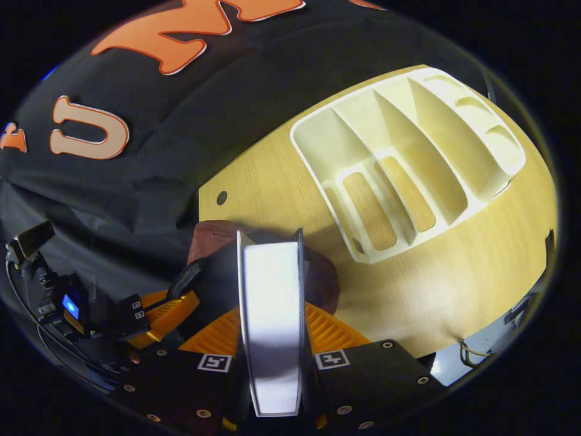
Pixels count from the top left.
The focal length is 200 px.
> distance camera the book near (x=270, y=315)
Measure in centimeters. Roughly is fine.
Roughly 10 cm.
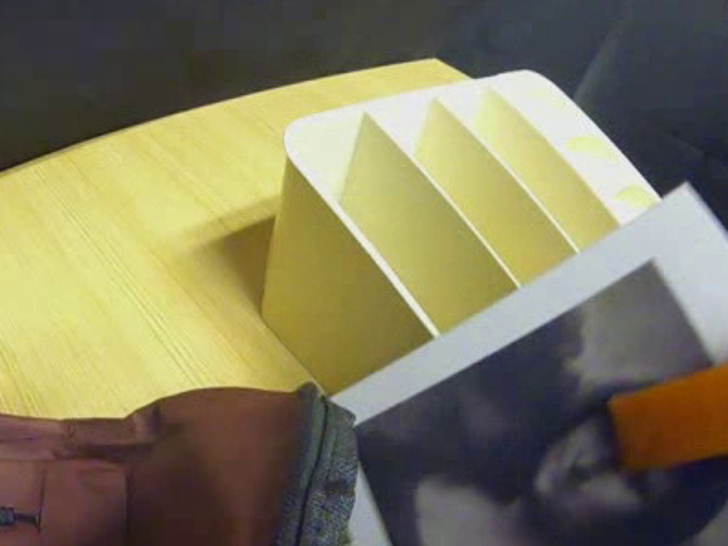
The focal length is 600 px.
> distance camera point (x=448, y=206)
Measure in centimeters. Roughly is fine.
Roughly 41 cm.
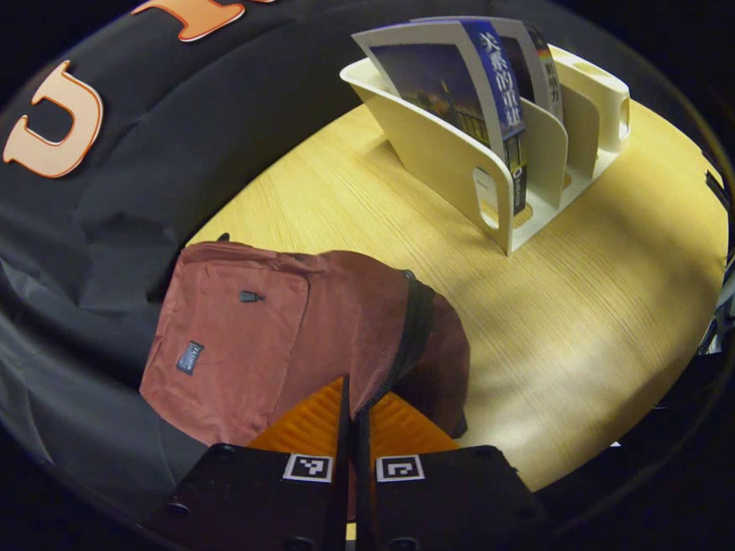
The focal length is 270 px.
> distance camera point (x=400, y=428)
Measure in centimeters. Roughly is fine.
Roughly 9 cm.
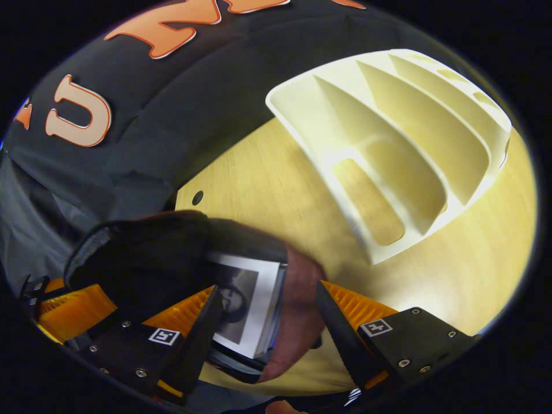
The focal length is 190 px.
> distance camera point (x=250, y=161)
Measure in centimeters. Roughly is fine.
Roughly 47 cm.
